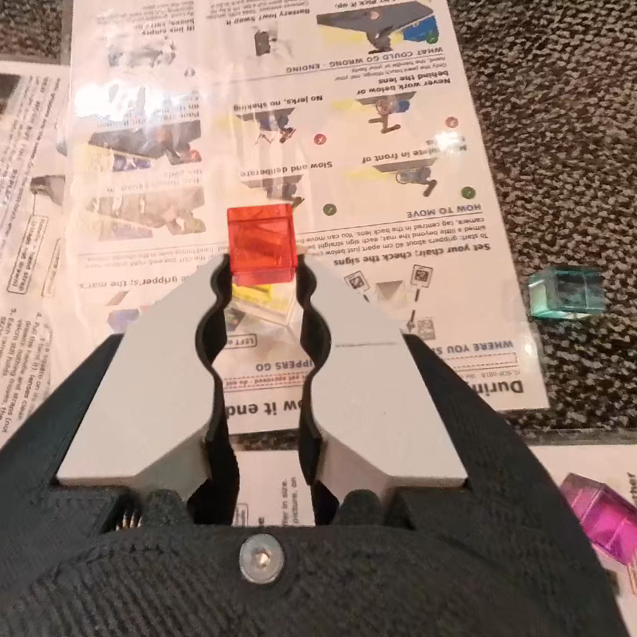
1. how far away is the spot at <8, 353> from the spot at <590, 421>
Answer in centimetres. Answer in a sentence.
A string stretched from the spot at <590, 421> to the spot at <8, 353> would measure 34.3 centimetres.
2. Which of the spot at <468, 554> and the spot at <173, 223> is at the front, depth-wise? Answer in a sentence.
In this photo, of the spot at <468, 554> and the spot at <173, 223>, the one closer to the camera is the spot at <468, 554>.
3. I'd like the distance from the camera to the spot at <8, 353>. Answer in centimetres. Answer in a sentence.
From the lens, the spot at <8, 353> is about 21.8 centimetres away.
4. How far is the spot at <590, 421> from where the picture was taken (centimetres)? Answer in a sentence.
Along the camera's viewing axis, the spot at <590, 421> is 23.7 centimetres out.
